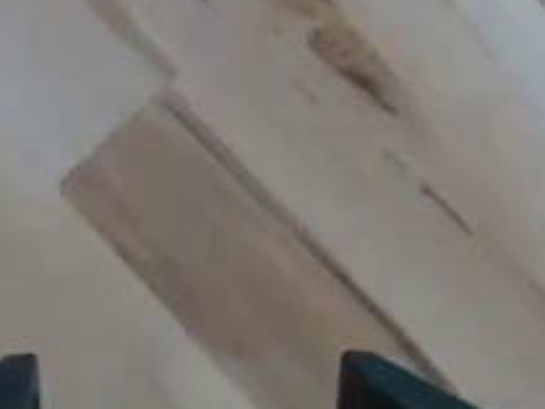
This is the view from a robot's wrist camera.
For this image, determine the depth of the spot at <290, 37>.
1: 23 centimetres 2: 15 centimetres 3: 6 centimetres 4: 10 centimetres
1: 23 centimetres
The spot at <436, 334> — depth?
1: 47 centimetres 2: 24 centimetres
2: 24 centimetres
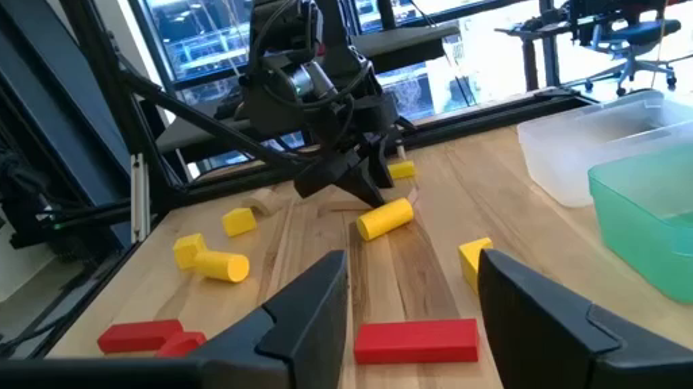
For this image, determine the depth of the spot at <624, 181>.
1: 60 centimetres 2: 95 centimetres 3: 37 centimetres 4: 23 centimetres
3: 37 centimetres
The spot at <376, 334> — depth?
1: 90 centimetres 2: 20 centimetres 3: 55 centimetres 4: 33 centimetres
4: 33 centimetres
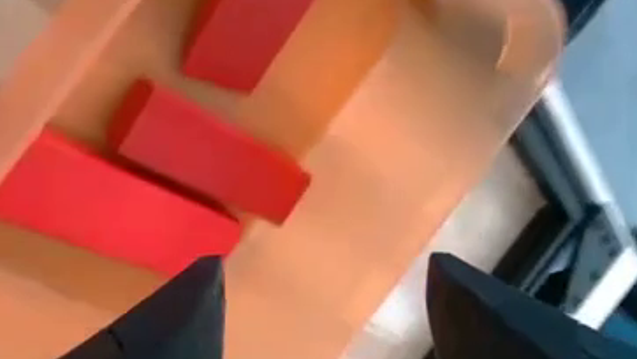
For this image, determine the depth of the spot at <379, 224>.
1: 21 centimetres 2: 47 centimetres 3: 103 centimetres
1: 21 centimetres
The spot at <285, 280> — depth?
1: 13 centimetres 2: 24 centimetres 3: 45 centimetres
2: 24 centimetres
